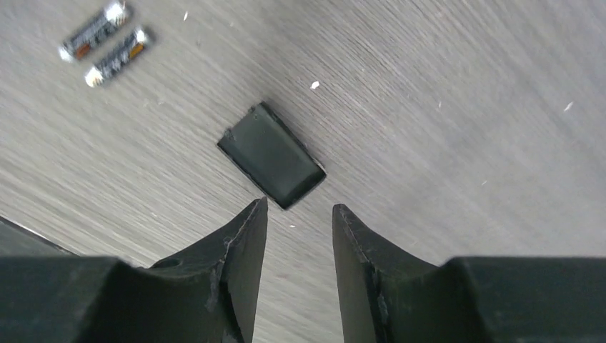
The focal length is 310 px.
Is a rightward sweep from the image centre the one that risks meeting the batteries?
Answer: no
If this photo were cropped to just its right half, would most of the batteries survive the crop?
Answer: no
